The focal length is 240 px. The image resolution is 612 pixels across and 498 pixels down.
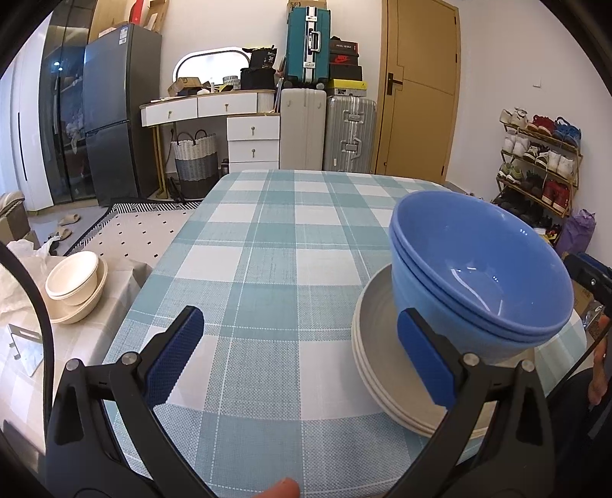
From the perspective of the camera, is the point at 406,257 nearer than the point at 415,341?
No

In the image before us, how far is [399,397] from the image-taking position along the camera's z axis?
16.4cm

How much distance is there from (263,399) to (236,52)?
2.356 metres

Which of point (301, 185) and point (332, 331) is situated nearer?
point (332, 331)

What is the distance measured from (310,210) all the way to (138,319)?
1.346ft

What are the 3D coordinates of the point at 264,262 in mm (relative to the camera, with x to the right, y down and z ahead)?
(-55, 35, 356)

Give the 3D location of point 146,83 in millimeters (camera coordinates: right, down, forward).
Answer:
(-1434, -1460, 1462)

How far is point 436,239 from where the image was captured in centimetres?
23.4

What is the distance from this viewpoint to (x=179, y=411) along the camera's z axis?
0.503ft

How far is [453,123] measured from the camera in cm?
216.6

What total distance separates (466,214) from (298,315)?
0.793 ft

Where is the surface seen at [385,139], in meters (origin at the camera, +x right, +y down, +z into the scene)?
(0.955, -1.129, 2.331)

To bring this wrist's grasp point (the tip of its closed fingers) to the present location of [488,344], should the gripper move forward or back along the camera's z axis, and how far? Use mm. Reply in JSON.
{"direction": "back", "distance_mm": 33}

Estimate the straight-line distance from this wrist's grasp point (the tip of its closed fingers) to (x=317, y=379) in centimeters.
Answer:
12.4

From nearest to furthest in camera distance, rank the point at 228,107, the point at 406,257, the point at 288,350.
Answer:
1. the point at 406,257
2. the point at 288,350
3. the point at 228,107

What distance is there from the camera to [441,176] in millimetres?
2588

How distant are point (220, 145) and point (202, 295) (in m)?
2.067

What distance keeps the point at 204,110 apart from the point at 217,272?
67.72 inches

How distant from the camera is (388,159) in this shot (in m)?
2.463

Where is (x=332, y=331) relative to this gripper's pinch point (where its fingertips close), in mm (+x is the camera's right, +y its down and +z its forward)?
(38, 69, 122)

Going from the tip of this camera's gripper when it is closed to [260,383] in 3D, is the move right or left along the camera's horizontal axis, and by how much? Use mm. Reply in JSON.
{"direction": "left", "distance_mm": 38}

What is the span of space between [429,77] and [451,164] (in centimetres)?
115.5

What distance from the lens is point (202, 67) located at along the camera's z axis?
161.5cm

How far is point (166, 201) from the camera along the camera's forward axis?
73.06 inches

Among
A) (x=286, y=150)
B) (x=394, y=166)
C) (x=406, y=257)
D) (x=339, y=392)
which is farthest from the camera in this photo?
(x=394, y=166)

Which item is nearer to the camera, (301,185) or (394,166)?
(301,185)

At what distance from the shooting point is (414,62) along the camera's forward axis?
1.787 m
